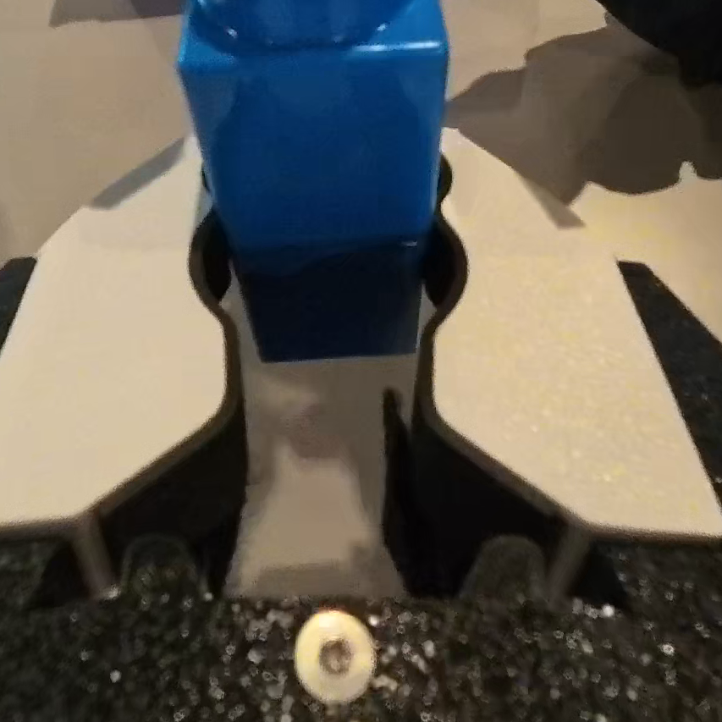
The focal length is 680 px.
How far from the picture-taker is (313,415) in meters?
0.318

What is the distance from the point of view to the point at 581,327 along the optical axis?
0.086 metres

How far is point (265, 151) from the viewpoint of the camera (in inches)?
3.26

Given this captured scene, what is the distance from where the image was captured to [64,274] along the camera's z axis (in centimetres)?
8.9

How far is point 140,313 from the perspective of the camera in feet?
0.278

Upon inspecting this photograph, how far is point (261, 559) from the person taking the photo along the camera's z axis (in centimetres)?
30.5

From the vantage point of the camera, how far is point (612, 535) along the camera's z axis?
0.228 feet

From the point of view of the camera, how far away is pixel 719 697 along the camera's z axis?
5.7 centimetres

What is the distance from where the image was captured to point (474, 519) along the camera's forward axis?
3.12 inches

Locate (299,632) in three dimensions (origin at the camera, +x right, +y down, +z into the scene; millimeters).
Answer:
(-5, 19, 58)
